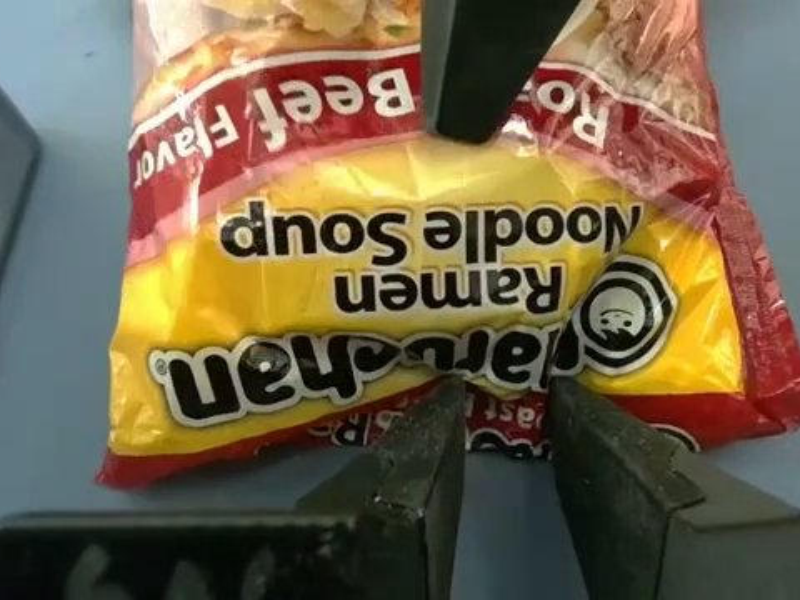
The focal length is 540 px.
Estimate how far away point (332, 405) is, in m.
0.096
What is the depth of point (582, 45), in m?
0.090
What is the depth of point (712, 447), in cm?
10.5
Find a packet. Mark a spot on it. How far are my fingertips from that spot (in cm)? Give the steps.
Where the fingertips would meet: pixel (508, 399), depth ≈ 11.0 cm
Packet: pixel (365, 257), depth ≈ 8.6 cm
Forward = object depth - fingertip depth = 8.6 - 11.0 = -2.4 cm
Right of the fingertips ≈ -2.5 cm
Down from the fingertips ≈ -2.7 cm
Total distance = √(forward² + right² + down²) = √((-2.4)² + (-2.5)² + (-2.7)²) = 4.4 cm
